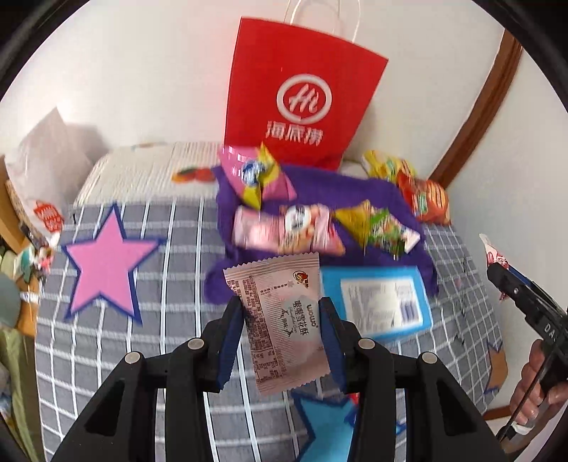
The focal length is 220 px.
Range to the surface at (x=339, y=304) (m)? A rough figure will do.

0.21

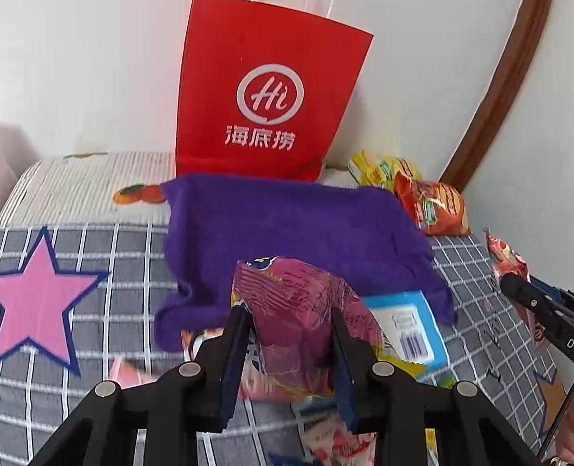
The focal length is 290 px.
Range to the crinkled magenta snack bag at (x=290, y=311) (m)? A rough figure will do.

0.10

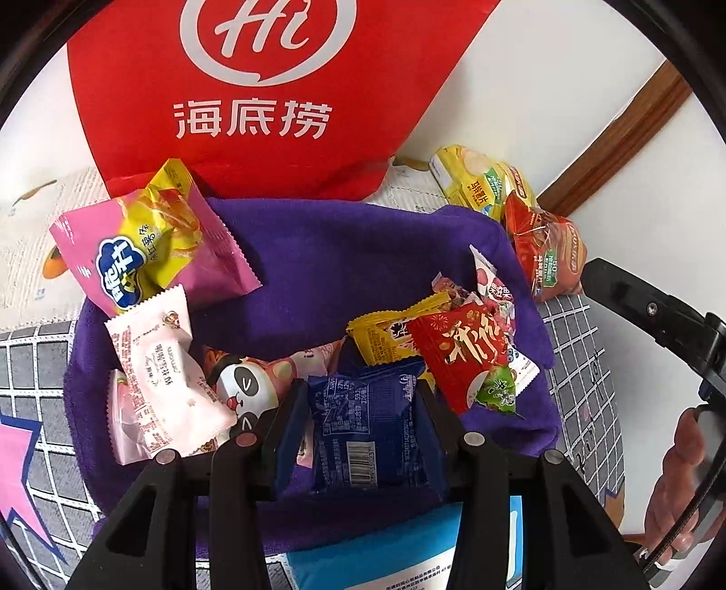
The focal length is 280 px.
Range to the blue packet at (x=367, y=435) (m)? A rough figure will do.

0.11

